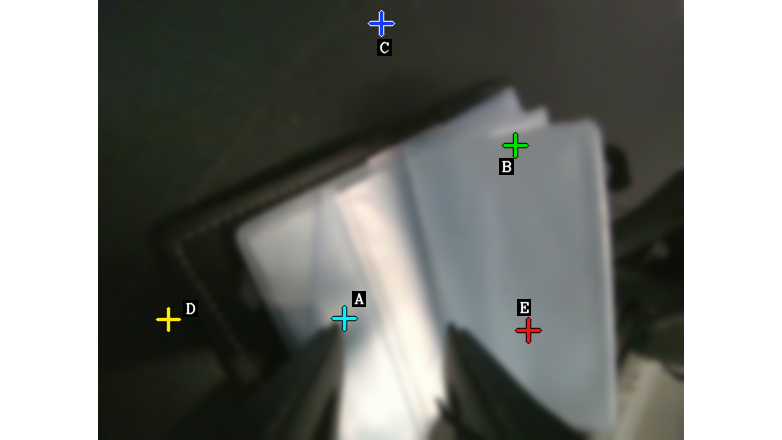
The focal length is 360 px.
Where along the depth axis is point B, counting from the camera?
Approx. 9.6 cm.
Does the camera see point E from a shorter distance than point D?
No.
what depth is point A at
Approx. 10.5 cm.
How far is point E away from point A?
Approx. 5.7 cm.
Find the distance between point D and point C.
Approx. 10.7 cm.
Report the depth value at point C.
Approx. 11.9 cm.
